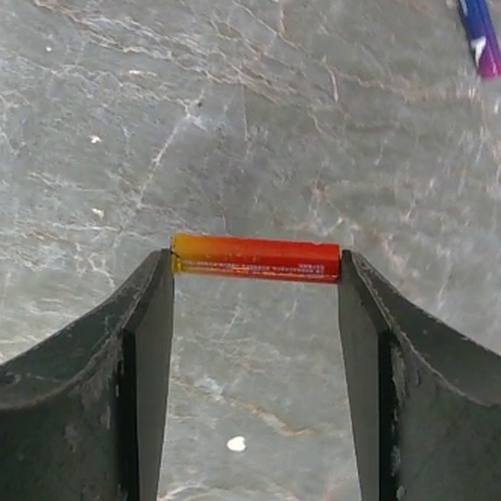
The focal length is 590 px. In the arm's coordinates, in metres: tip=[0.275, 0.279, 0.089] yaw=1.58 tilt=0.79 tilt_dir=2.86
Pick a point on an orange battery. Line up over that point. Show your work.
Orange battery: pixel (199, 255)
Going straight down, the gripper lands at: (256, 263)
Offset right in the image ~ -0.015 m
Offset up in the image ~ 0.003 m
Image right, in the arm's axes = (cos(yaw), sin(yaw)) = (cos(1.58), sin(1.58)) = (-0.009, 1.000)
Image up, in the arm's axes = (-sin(yaw), cos(yaw)) = (-1.000, -0.009)
Move = offset right * image right + offset up * image up = -0.015 * (-0.009, 1.000) + 0.003 * (-1.000, -0.009) = (-0.003, -0.015) m
Target = tip + move = (0.275, 0.279) + (-0.003, -0.015) = (0.272, 0.264) m
Length of the move = sqrt((-0.003)**2 + (-0.015)**2) = 0.015 m
Lined up to begin with (within 0.02 m)? 0.015 < 0.02, so yes
